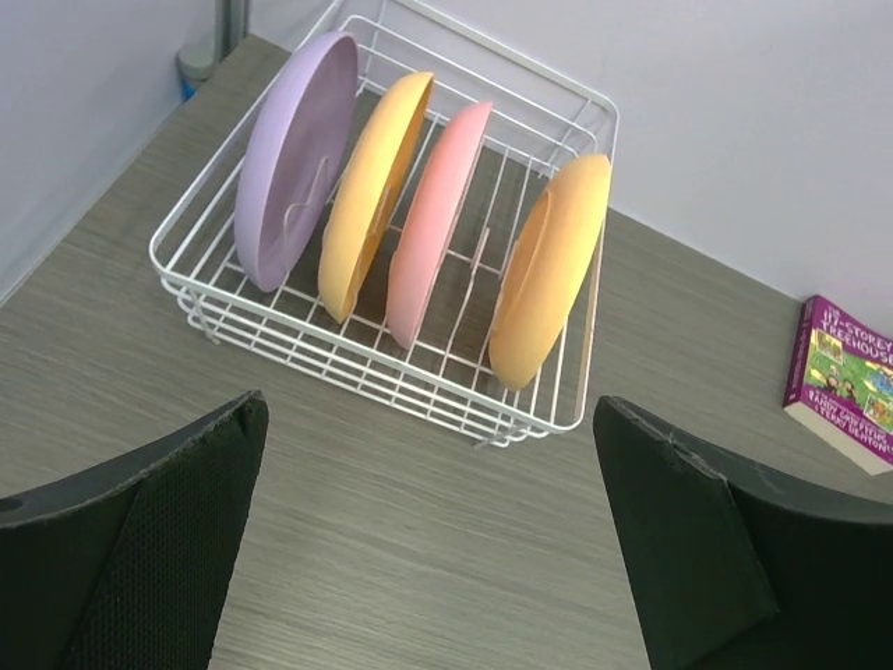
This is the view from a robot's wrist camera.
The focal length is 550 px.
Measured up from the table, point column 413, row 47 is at 7.2 cm.
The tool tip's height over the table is 28.9 cm.
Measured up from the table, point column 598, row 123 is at 8.9 cm.
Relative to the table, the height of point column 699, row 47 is 20.1 cm.
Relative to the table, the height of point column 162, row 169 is 0.0 cm.
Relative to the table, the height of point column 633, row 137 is 9.2 cm.
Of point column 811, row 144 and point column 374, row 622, point column 374, row 622 is lower.
